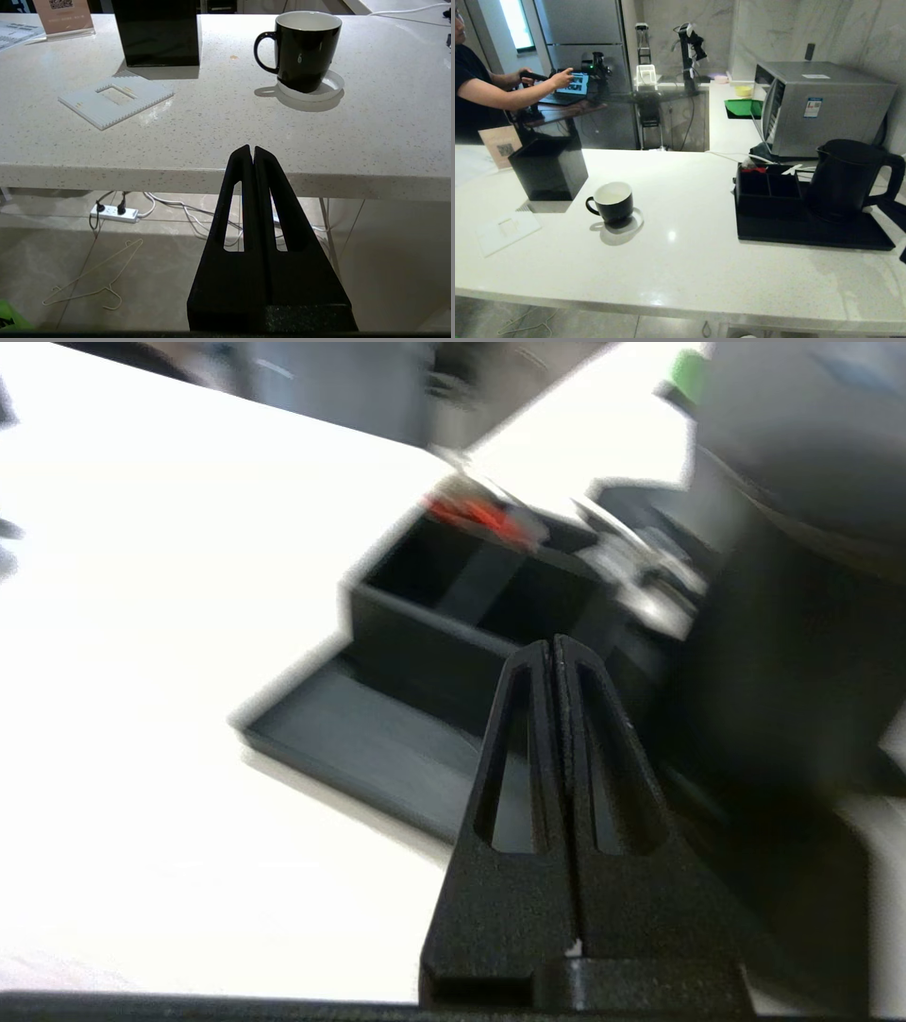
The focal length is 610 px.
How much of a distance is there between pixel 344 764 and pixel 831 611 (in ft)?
0.81

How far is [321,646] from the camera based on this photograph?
426 mm

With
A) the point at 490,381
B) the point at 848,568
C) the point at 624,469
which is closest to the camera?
the point at 848,568

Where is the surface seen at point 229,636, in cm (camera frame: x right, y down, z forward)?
(-15.2, -3.1, 42.9)

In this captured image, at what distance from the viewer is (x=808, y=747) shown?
0.881 feet

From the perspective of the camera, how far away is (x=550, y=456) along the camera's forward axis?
2.283 ft

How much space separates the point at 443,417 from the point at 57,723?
4.644 feet

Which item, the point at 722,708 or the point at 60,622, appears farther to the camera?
the point at 60,622

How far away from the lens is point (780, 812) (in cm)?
30.0

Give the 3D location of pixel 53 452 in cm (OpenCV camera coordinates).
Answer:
(-38.5, -22.2, 62.0)

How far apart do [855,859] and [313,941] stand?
266mm

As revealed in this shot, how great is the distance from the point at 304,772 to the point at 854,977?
0.919ft

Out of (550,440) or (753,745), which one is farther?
(550,440)

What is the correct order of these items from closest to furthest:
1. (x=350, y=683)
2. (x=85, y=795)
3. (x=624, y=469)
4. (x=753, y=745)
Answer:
(x=753, y=745) < (x=85, y=795) < (x=350, y=683) < (x=624, y=469)

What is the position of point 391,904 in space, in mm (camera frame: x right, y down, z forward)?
(-28, 102, 283)

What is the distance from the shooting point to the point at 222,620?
1.454 ft

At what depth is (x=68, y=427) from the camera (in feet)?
2.17

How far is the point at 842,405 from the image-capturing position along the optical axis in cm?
42.1

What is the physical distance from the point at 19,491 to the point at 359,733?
430 mm

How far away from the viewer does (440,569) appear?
1.344 feet

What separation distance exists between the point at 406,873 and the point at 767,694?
18.7cm

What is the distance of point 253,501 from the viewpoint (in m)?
0.57

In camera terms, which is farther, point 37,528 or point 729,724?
point 37,528
